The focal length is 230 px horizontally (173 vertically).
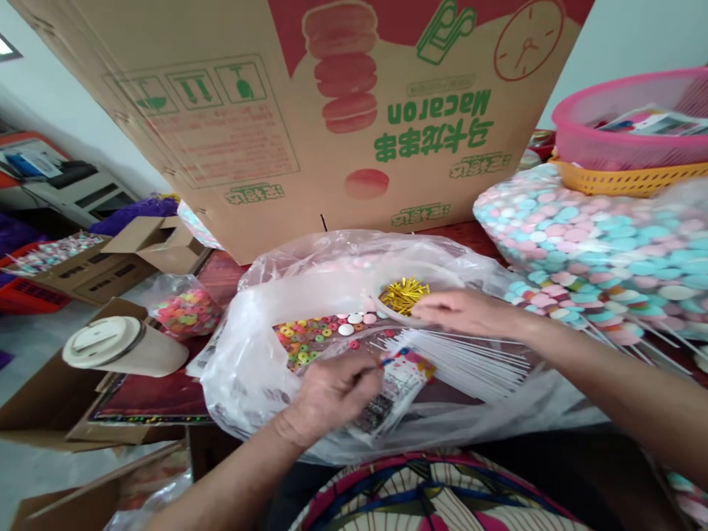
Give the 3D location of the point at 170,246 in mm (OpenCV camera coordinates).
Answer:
(-1023, -143, 1280)

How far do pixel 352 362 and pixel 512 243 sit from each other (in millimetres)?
428

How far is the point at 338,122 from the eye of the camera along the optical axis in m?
0.388

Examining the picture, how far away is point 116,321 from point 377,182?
54.0 cm

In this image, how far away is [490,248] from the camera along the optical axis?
57.4 cm

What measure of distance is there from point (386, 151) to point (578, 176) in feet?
1.130

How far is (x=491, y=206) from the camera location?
0.512 m

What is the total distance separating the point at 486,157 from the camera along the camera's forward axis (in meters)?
0.514

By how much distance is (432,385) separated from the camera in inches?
13.68

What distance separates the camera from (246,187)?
17.35 inches

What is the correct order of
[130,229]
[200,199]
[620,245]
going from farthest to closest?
[130,229] > [200,199] > [620,245]

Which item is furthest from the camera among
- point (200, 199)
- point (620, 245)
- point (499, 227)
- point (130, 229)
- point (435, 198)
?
point (130, 229)

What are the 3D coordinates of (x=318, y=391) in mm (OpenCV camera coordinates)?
(-35, 161, 221)

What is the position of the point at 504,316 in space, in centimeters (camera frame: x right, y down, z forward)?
(14.4, 6.5, 22.6)

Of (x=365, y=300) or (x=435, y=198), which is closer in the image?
(x=365, y=300)

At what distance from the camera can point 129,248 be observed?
1.283 meters

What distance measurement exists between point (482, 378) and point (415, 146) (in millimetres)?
532

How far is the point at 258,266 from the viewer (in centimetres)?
36.3

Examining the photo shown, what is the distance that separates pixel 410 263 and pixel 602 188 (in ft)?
1.180

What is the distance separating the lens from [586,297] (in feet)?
1.197

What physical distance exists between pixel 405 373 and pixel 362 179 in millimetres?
467

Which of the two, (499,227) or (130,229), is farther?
(130,229)
